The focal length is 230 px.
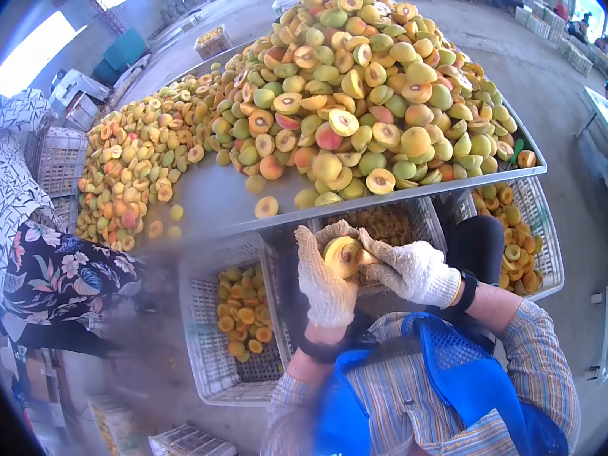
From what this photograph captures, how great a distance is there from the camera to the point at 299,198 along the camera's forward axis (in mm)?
534

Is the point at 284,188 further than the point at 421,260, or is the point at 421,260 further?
the point at 284,188

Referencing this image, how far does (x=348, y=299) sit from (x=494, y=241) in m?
0.366

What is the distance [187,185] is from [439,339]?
788 mm

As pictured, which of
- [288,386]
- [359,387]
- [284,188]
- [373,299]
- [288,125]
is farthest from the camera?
[373,299]

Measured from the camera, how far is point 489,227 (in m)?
0.388

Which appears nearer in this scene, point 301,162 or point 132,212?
point 301,162

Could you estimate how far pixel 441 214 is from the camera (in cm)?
74.9

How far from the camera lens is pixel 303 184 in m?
0.634

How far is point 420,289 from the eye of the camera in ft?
0.904

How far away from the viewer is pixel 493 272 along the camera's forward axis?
37.0 cm

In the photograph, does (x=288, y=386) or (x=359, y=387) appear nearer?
(x=359, y=387)

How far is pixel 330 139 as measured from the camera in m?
0.468

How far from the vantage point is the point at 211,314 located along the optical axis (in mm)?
818

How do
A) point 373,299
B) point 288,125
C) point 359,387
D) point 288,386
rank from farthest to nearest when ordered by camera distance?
point 373,299
point 288,125
point 288,386
point 359,387

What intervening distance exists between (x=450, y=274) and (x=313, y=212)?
305mm

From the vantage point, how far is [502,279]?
1.908 feet

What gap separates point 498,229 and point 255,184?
0.606 metres

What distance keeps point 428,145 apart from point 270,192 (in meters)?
0.402

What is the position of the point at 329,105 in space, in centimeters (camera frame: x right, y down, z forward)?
(5.6, -28.1, 48.1)

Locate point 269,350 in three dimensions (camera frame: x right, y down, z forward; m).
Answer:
(-0.142, 0.489, 0.835)

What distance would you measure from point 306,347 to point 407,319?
218 millimetres

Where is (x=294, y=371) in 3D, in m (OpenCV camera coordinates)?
(-0.017, 0.213, 0.298)
